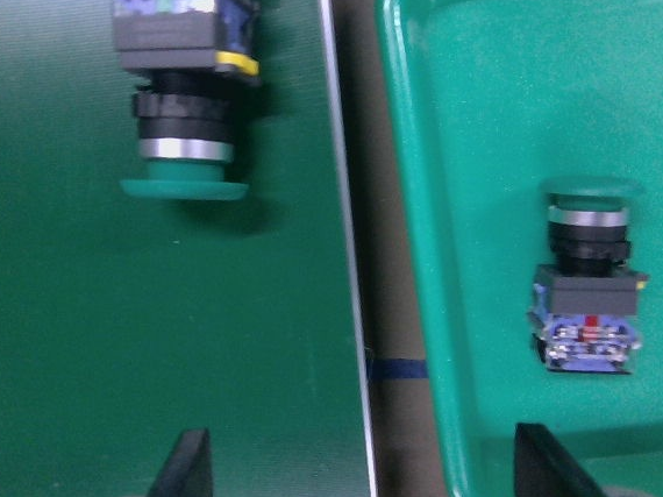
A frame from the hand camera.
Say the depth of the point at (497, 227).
Along the camera's viewing axis, the point at (497, 227) is 24.1 centimeters out.

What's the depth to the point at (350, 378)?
In camera coordinates, the point at (350, 378) has a depth of 18.9 centimeters.

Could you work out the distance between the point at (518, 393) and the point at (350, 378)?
The straight-line distance between the point at (518, 393) and the point at (350, 378) is 10.2 centimeters.

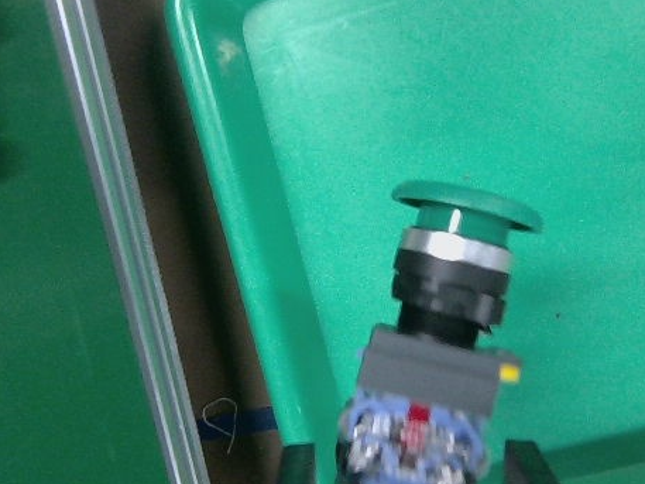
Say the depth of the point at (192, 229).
Along the camera's viewing axis, the point at (192, 229) is 26.3 centimeters out.

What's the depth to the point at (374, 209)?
In camera coordinates, the point at (374, 209) has a depth of 25.0 centimeters.

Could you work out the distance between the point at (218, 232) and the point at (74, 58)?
The straight-line distance between the point at (218, 232) and the point at (74, 58) is 9.2 centimeters.

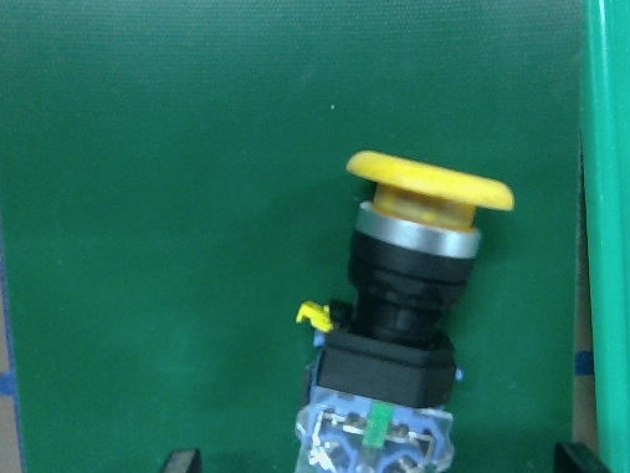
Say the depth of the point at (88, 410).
Along the camera's viewing axis, the point at (88, 410) is 15.3 centimeters out.

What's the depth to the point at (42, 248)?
In camera coordinates, the point at (42, 248) has a depth of 14.9 centimeters.

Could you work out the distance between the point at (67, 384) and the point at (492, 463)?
The straight-line distance between the point at (67, 384) and the point at (492, 463) is 11.5 centimeters.

